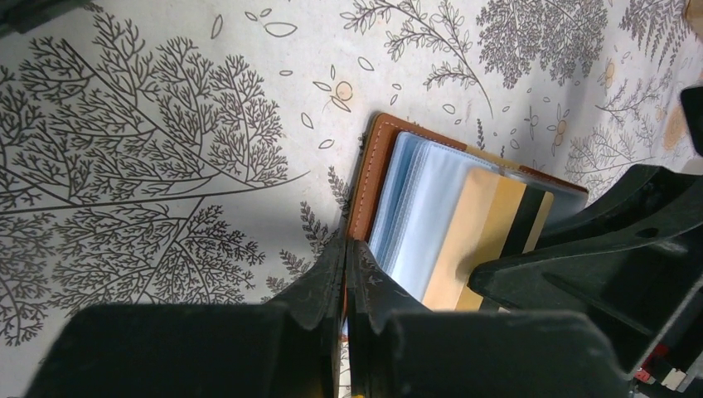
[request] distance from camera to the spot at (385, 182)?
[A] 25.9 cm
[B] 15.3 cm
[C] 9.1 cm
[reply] B
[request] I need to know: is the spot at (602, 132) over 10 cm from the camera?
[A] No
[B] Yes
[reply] B
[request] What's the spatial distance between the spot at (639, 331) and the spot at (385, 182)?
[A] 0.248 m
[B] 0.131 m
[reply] B
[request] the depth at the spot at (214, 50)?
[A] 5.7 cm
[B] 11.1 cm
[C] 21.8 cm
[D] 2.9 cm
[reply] B
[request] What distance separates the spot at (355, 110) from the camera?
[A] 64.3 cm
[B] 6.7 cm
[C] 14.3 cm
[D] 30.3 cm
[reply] C
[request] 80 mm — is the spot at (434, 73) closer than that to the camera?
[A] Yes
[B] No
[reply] B
